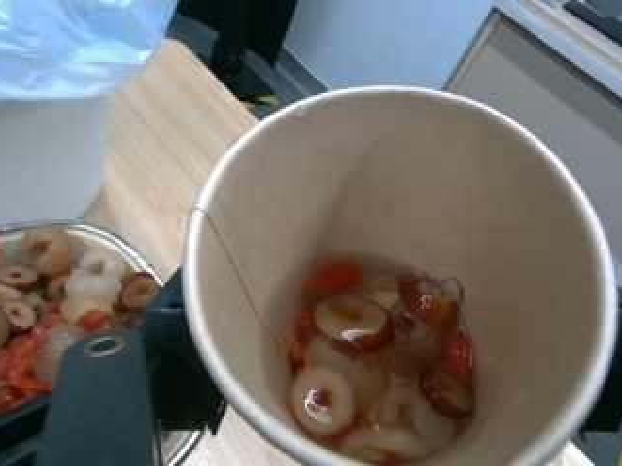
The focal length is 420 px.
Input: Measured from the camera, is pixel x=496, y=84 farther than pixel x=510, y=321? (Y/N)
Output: Y
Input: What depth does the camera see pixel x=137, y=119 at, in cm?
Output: 48.6
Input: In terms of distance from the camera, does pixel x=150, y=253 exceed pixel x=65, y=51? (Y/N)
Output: Y
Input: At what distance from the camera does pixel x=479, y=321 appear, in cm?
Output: 11.3
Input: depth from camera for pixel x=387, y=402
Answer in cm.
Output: 10.1
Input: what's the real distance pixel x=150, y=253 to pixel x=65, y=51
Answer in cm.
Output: 19.8
